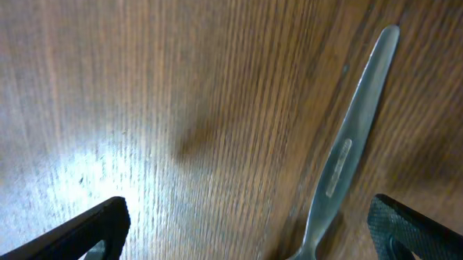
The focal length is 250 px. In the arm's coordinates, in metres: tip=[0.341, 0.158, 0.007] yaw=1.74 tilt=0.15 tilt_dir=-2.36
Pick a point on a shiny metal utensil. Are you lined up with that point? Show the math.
Shiny metal utensil: pixel (346, 151)
Spot straight below the gripper: (251, 184)
Error right in the image ≈ 0.035 m
Error up in the image ≈ 0.022 m
Image right, in the arm's axes = (cos(yaw), sin(yaw)) = (cos(1.74), sin(1.74)) = (-0.168, 0.986)
Image up, in the arm's axes = (-sin(yaw), cos(yaw)) = (-0.986, -0.168)
Move = error right · image right + error up · image up = 0.035 · (-0.168, 0.986) + 0.022 · (-0.986, -0.168) = (-0.028, 0.031) m
New position = tip + move = (0.341, 0.158) + (-0.028, 0.031) = (0.313, 0.189) m
Length of the move = √((-0.028)² + 0.031²) = 0.042 m
Lined up (within 0.02 m)? 0.042 ≥ 0.02, so no
